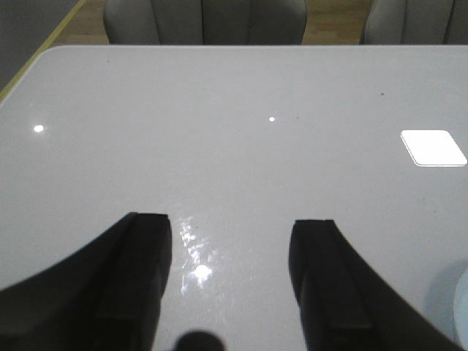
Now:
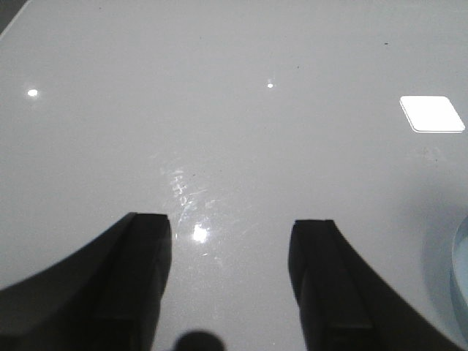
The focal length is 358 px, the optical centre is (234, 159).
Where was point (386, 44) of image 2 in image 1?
[383, 79]
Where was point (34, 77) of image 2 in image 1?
[47, 128]
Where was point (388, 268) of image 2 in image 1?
hidden
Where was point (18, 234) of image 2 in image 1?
hidden
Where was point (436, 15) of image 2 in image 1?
[431, 48]
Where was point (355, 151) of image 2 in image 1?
[360, 188]
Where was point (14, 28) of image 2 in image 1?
[27, 79]
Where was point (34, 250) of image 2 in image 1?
hidden
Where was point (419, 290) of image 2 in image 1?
hidden
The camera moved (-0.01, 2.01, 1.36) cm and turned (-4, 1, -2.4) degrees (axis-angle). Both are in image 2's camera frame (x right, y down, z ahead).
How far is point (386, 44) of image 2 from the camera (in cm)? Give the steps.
In image 1: (383, 79)
Lens distortion: small
Without the rotation = (383, 79) rotated by (4, -1, 2.4) degrees = (382, 59)
Disparity in y = 59 - 44 = 15 px
Pixels from centre = 59 - 159 = -100 px
Depth = (focal length × move down - pixels from centre × move ahead) / disparity = (358 × 2.01 - (-100) × 1.36) / 15 = (719.58 - (-136)) / 15 = 855.58 / 15 = 57.0 cm
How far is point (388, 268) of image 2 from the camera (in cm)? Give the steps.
In image 1: hidden, so can't triangulate
Depth by eye ≈ 32.6 cm
